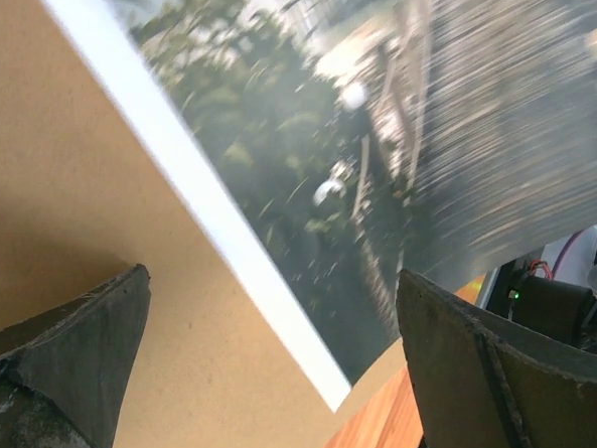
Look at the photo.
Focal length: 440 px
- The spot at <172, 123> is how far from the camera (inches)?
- ~5.9in.
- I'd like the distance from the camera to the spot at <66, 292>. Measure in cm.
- ~13.2cm.
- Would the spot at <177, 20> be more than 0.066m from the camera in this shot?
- Yep.
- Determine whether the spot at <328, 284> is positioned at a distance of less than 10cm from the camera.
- Nope.
